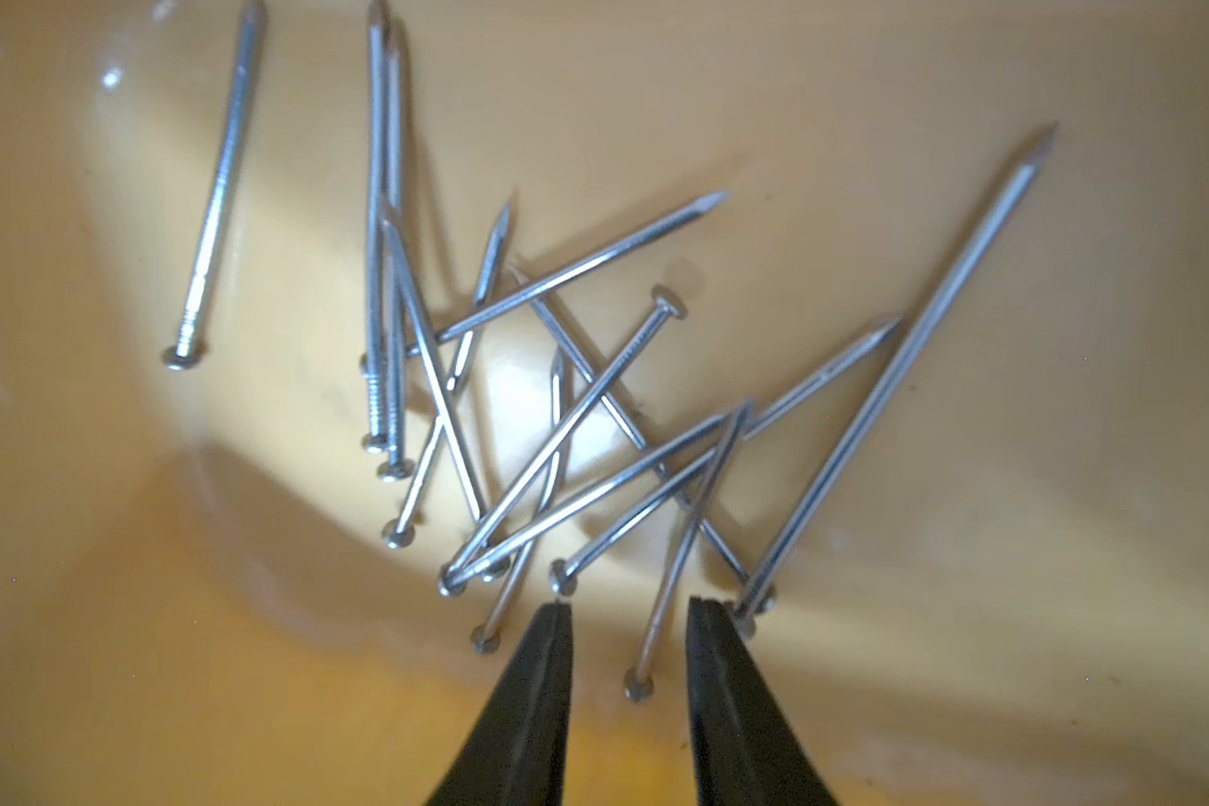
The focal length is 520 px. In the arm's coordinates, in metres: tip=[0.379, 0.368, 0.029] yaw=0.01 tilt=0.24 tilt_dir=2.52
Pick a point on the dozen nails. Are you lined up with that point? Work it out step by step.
Dozen nails: at (574, 270)
Going straight down, the gripper lands at: (644, 598)
Offset right in the picture ≈ -0.012 m
Offset up in the picture ≈ 0.062 m
Picture right, in the arm's axes = (cos(yaw), sin(yaw)) = (cos(0.01), sin(0.01)) = (1.000, 0.010)
Picture up, in the arm's axes = (-sin(yaw), cos(yaw)) = (-0.010, 1.000)
Move = offset right × picture right + offset up × picture up = -0.012 × (1.000, 0.010) + 0.062 × (-0.010, 1.000) = (-0.013, 0.062) m
Target = tip + move = (0.379, 0.368) + (-0.013, 0.062) = (0.366, 0.430) m
Length of the move = √((-0.013)² + 0.062²) = 0.063 m
Lined up (within 0.02 m)? 0.063 ≥ 0.02, so no
